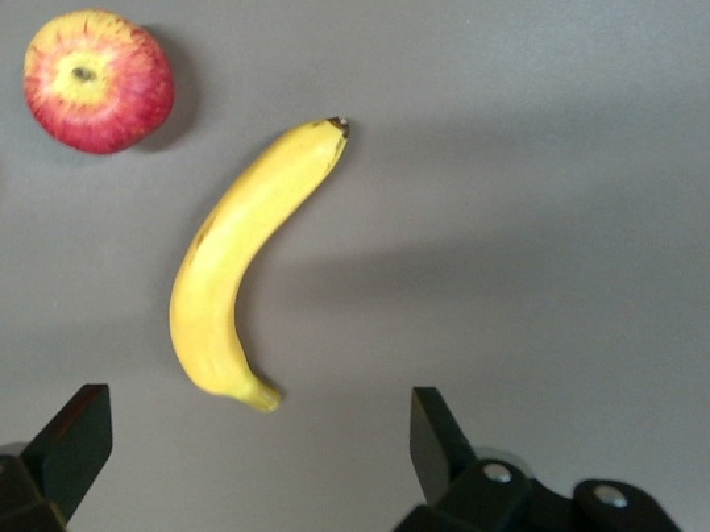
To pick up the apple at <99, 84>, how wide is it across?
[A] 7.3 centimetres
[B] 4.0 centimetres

A

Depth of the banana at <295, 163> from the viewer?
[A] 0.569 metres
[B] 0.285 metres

B

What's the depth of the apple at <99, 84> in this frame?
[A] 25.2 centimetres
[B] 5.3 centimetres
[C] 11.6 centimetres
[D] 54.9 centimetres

A

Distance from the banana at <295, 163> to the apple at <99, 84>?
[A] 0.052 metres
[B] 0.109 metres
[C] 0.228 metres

B

